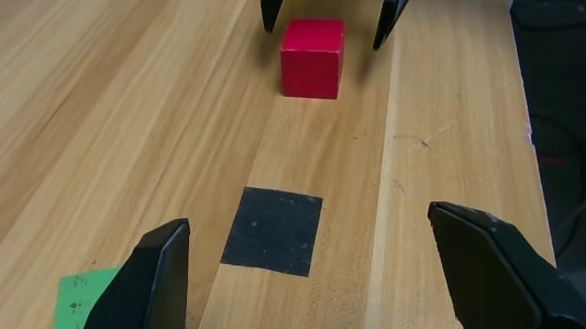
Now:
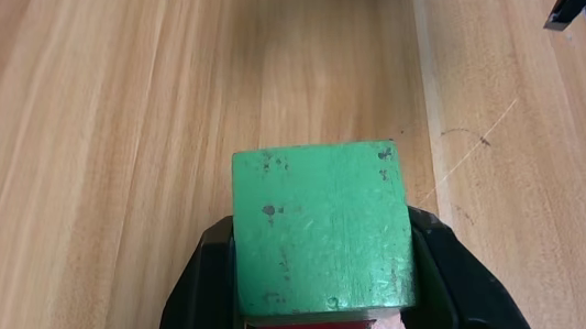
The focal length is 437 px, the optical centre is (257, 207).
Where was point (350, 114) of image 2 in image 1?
[330, 121]
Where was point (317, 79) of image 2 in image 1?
[312, 99]
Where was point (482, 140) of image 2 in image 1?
[422, 143]
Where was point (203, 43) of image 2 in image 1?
[240, 74]
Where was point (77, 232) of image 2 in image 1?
[133, 171]
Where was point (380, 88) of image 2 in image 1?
[355, 107]
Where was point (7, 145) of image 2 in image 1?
[102, 121]
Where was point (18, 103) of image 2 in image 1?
[114, 99]
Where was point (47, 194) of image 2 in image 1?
[120, 148]
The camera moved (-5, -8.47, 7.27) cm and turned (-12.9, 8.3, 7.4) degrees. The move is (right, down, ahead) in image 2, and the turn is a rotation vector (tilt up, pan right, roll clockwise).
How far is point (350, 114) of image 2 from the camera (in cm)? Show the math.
Match in image 1: (330, 121)
Lens distortion: small
Without the rotation = (330, 121) rotated by (12.9, -8.3, -7.4) degrees = (250, 9)
Parallax in y = 9 − 114 = -105 px
Pixels from centre = 9 − 207 = -198 px
Depth = (focal length × move down − pixels from centre × move ahead) / parallax = (437 × (-8.47) − (-198) × 7.27) / (-105) = (-3701.39 − (-1439.46)) / (-105) = -2261.93 / (-105) = 21.5 cm
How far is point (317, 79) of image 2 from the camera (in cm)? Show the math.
Match in image 1: (312, 99)
Lens distortion: small
Without the rotation = (312, 99) rotated by (12.9, -8.3, -7.4) degrees = (228, -15)
Parallax in y = -15 − 79 = -94 px
Pixels from centre = -15 − 207 = -222 px
Depth = (focal length × move down − pixels from centre × move ahead) / parallax = (437 × (-8.47) − (-222) × 7.27) / (-94) = (-3701.39 − (-1613.94)) / (-94) = -2087.45 / (-94) = 22.2 cm
